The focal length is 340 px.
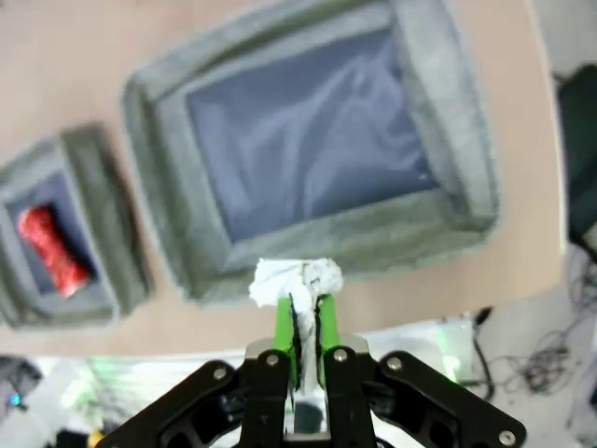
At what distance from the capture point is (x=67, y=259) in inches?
14.27

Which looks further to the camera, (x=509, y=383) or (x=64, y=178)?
(x=509, y=383)

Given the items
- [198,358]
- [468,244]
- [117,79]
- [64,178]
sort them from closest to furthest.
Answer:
1. [468,244]
2. [117,79]
3. [64,178]
4. [198,358]

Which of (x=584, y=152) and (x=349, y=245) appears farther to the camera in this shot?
(x=584, y=152)

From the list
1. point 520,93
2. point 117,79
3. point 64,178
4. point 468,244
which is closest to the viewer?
point 468,244

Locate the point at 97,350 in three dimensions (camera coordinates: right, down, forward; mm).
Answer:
(-314, 187, 453)

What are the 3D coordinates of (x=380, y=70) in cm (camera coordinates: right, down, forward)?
(7.6, -14.7, 28.1)

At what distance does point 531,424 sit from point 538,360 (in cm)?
50.8

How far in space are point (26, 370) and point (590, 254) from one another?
9.529 ft

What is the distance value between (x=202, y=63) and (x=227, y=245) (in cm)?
18.2

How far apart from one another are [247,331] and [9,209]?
41.4cm

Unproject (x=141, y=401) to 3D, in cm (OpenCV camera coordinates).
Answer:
(-36.0, 39.4, 66.9)

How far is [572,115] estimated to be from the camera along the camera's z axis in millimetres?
625

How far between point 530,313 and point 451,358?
3.482 feet

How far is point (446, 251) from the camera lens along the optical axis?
23.6cm

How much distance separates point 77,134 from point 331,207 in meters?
0.283

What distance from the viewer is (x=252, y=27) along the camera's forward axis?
23.5cm

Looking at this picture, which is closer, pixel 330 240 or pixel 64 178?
pixel 330 240

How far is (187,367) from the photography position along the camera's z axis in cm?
61.1

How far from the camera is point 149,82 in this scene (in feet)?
0.880

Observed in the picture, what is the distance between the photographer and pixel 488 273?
32.8 cm

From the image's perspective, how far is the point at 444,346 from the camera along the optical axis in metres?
0.492

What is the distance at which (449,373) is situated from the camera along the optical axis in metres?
0.482
